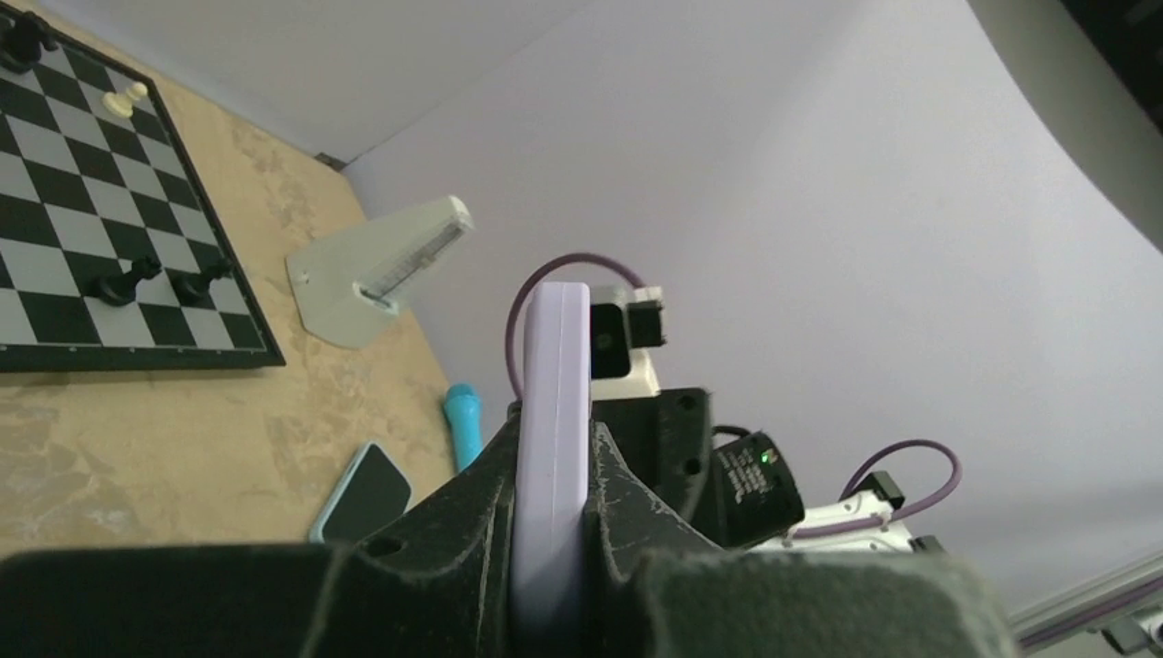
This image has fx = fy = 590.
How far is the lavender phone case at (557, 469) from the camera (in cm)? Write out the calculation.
True span ≈ 1.1 cm
Endpoints: (518, 468), (587, 471)
Span in pixels = √((587 - 518)² + (471 - 468)²) = 69 px
Depth = focal length · true span / span in pixels = 590 · 1.1 / 69 = 9.4 cm
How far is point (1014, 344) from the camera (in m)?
0.759
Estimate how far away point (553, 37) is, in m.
0.917
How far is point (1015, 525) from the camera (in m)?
0.735
